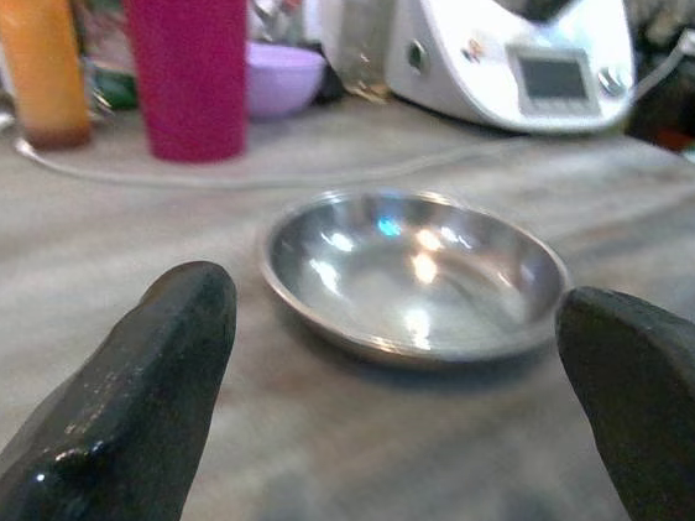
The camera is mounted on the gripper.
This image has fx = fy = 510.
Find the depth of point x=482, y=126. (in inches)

23.0

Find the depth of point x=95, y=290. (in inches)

10.6

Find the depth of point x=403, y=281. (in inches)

11.1

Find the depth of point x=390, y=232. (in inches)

11.9

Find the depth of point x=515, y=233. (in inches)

11.4

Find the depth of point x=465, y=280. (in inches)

11.1

